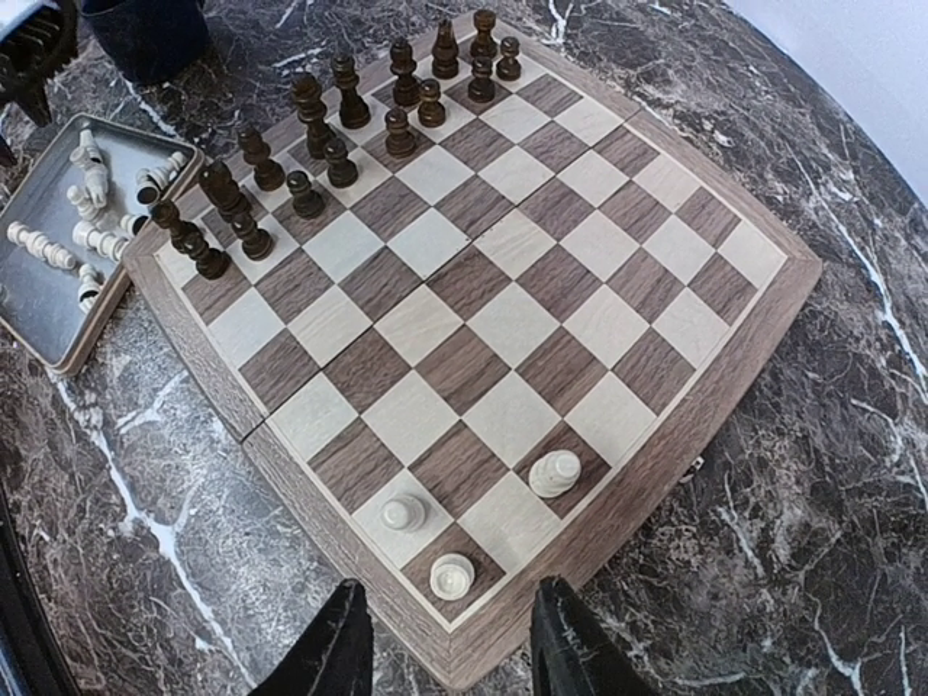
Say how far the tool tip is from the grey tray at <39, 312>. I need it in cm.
about 32.8 cm
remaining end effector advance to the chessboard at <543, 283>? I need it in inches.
about 6.1 in
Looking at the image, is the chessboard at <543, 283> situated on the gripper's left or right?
right
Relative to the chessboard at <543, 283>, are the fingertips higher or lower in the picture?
lower
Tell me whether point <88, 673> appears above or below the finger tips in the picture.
below
